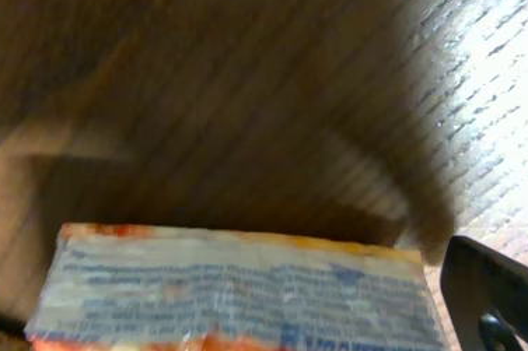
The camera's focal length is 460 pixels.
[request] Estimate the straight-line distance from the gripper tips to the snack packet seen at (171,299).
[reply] 0.6in
